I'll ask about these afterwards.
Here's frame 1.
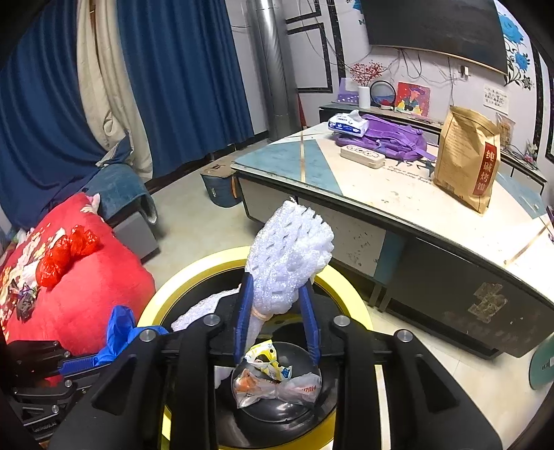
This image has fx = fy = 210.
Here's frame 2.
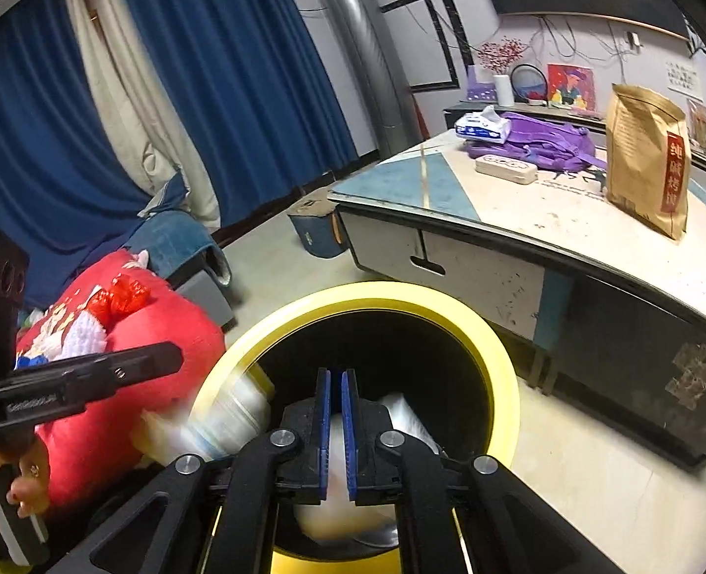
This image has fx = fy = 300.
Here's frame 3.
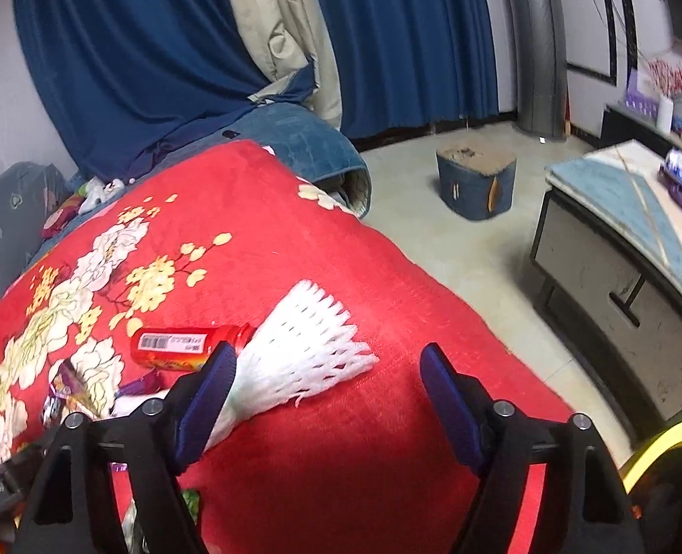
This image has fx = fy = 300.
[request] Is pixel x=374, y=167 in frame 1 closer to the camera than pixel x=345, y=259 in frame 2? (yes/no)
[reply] yes
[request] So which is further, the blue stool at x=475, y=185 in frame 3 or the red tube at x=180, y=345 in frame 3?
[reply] blue stool
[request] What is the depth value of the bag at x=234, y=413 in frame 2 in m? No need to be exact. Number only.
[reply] 0.26
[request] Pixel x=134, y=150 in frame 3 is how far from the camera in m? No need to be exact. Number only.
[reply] 1.06
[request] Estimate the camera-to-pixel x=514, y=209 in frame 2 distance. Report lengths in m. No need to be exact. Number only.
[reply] 0.50
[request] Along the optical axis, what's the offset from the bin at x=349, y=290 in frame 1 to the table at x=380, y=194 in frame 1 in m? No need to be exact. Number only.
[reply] 0.28
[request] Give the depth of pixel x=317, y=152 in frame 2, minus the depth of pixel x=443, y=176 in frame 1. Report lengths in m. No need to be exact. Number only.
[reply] 1.64
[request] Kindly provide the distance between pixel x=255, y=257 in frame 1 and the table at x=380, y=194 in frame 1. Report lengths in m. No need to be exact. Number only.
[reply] 0.47
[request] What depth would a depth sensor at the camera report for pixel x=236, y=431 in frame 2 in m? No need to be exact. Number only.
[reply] 0.25
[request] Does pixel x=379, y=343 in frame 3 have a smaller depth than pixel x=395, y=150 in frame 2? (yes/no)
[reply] yes
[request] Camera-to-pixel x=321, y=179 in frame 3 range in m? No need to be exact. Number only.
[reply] 0.80
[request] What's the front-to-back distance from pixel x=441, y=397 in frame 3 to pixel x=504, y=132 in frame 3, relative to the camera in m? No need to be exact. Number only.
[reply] 1.58
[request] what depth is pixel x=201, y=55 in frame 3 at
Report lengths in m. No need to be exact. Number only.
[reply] 1.07
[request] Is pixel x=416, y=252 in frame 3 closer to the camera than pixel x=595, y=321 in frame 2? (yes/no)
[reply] no
